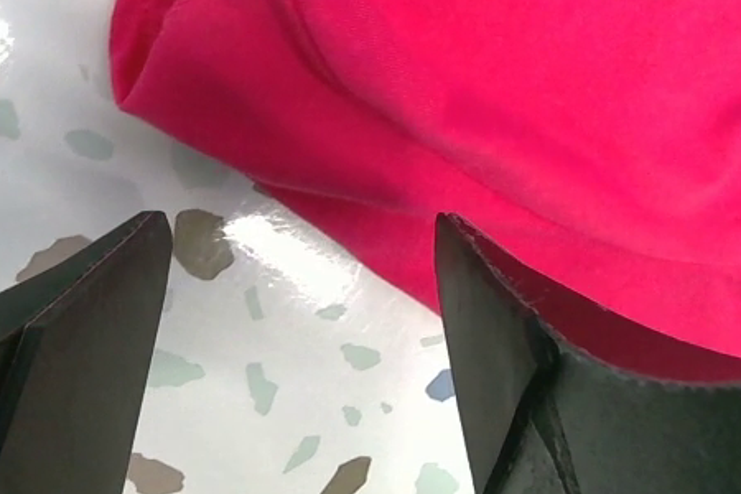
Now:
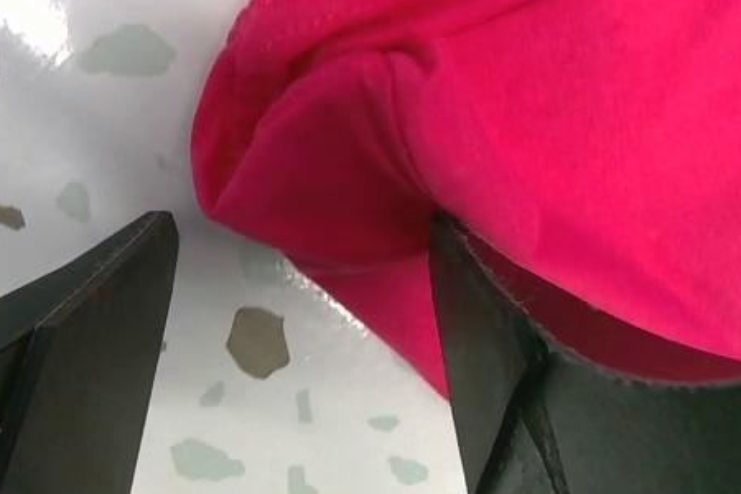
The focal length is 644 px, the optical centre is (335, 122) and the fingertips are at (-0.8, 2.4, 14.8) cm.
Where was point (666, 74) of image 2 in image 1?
out of view
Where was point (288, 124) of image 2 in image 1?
[195, 18]
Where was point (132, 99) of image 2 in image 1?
[49, 11]
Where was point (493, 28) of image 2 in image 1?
out of view
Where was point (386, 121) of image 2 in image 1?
[286, 10]
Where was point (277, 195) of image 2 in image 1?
[199, 89]
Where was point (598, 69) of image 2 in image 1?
out of view
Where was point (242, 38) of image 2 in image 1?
out of view
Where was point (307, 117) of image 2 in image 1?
[212, 10]
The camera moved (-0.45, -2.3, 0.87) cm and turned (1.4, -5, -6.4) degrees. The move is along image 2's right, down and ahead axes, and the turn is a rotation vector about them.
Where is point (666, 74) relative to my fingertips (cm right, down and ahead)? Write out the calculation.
Same point in image 1: out of view, so can't triangulate
Depth ≈ 15.7 cm
Right of the camera = (x - centre x) · depth / focal length = (666 - 335) · 15.7 / 644 = 8.1 cm
Down from the camera = (y - centre y) · depth / focal length = (74 - 122) · 15.7 / 644 = -1.2 cm
Offset = (right, down, depth) - fingertips = (8.1, -1.2, 15.7) - (-0.8, 2.4, 14.8) = (8.9, -3.6, 0.9) cm
Between the fingers? no
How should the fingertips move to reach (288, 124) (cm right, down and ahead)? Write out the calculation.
Same point in image 1: (195, 18)
Lens distortion: small
Without the rotation = (195, 18) rotated by (-1.4, 5, 6.4) degrees = (265, 24)
Parallax in y = 24 - 124 = -100 px
Pixels from centre = 24 - 122 = -98 px
Depth = (focal length · move down - pixels from centre · move ahead) / parallax = (644 · (-2.3) - (-98) · 0.87) / (-100) = (-1481.2 - (-85.26)) / (-100) = -1395.94 / (-100) = 14.0 cm
Right of the camera = (x - centre x) · depth / focal length = (288 - 335) · 14.0 / 644 = -1.0 cm
Down from the camera = (y - centre y) · depth / focal length = (124 - 122) · 14.0 / 644 = 0.0 cm
Offset = (right, down, depth) - fingertips = (-1.0, 0.0, 14.0) - (-0.8, 2.4, 14.8) = (-0.2, -2.4, -0.8) cm
Between the fingers? no
